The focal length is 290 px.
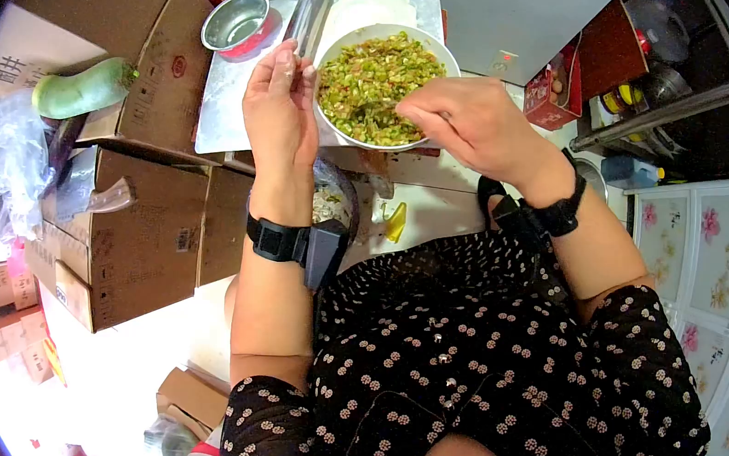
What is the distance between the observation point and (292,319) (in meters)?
0.279

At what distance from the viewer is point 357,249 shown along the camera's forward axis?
78.0 centimetres

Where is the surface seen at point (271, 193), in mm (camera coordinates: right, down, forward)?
(-85, -32, 250)

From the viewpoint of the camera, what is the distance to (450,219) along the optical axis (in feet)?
2.799

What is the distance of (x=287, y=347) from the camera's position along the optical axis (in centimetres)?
27.3

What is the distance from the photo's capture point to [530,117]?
0.724 metres

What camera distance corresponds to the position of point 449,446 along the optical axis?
145 mm

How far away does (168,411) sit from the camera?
0.699m

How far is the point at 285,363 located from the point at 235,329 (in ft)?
0.229

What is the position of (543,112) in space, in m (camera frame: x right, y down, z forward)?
(0.508, -0.333, 0.647)

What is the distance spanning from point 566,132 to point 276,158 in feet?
3.252

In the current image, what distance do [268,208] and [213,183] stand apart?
41.5 cm

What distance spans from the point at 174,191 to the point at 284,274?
37.0 centimetres

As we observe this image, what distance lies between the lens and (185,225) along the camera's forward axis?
1.660ft

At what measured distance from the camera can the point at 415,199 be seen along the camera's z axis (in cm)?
83.2

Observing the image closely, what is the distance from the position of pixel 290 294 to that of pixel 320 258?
0.057 metres

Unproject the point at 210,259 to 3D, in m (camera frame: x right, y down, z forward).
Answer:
(-0.364, 0.074, 0.600)
